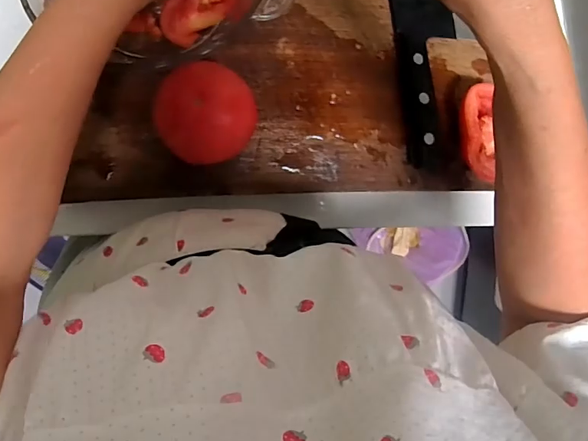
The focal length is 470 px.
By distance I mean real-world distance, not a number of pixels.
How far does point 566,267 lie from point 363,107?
244 mm

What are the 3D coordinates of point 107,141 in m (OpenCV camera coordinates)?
(-0.162, -0.072, 0.391)

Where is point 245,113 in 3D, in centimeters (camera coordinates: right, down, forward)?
(-3.6, -8.3, 35.9)

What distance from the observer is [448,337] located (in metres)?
0.228

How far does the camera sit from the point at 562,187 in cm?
20.9

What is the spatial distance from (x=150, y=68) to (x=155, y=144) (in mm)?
71

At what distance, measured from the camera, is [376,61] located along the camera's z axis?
16.40 inches

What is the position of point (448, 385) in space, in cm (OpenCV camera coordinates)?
(6.9, 6.9, 18.8)

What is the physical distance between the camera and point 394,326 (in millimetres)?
214

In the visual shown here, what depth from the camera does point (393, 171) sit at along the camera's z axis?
0.435m

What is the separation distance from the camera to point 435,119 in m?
0.418

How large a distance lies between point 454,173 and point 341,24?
0.176m

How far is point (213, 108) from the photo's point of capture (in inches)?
13.64

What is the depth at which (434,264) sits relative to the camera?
1.352 meters

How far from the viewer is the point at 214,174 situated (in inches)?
16.17
